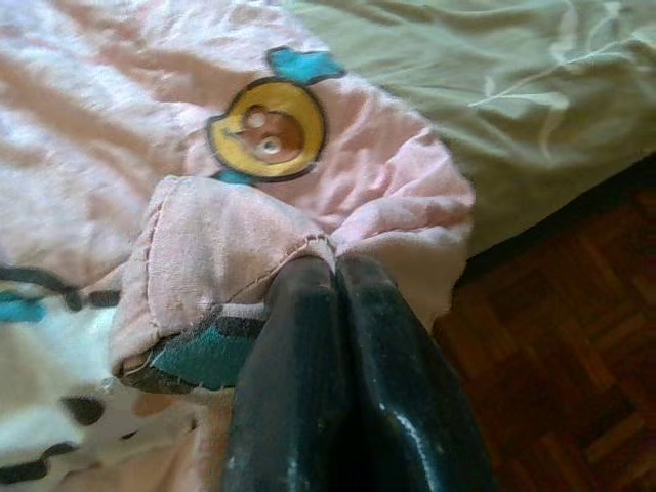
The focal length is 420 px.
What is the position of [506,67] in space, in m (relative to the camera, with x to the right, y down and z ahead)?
(0.152, -0.145, 0.338)

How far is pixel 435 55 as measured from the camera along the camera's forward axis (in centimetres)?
33.3

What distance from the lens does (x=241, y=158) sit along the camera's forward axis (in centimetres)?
24.9

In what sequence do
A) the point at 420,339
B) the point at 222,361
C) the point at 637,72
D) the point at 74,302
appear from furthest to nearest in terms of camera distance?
the point at 637,72 > the point at 74,302 > the point at 222,361 > the point at 420,339

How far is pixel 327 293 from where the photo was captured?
0.073 m

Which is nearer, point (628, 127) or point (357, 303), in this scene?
point (357, 303)

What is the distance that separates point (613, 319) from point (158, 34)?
91.3cm

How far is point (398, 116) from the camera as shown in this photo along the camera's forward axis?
261 mm

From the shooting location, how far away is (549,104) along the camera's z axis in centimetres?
33.6

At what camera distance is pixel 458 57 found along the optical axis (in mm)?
336

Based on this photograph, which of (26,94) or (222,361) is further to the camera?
(26,94)

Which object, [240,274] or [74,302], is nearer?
[240,274]

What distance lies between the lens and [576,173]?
0.364 m

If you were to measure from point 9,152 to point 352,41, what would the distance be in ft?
0.842

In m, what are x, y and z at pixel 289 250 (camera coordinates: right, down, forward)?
(-0.009, 0.002, 0.099)

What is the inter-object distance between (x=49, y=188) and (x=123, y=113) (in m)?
0.066

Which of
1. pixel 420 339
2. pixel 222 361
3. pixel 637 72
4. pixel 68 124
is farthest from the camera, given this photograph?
pixel 637 72

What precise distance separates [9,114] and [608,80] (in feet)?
1.519

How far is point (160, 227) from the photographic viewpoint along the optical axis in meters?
0.105

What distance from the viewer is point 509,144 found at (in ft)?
1.072

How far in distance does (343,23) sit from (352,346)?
1.093 feet

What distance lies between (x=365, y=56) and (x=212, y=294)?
0.287 meters

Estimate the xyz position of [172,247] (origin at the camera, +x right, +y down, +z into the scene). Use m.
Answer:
(-0.037, 0.002, 0.100)
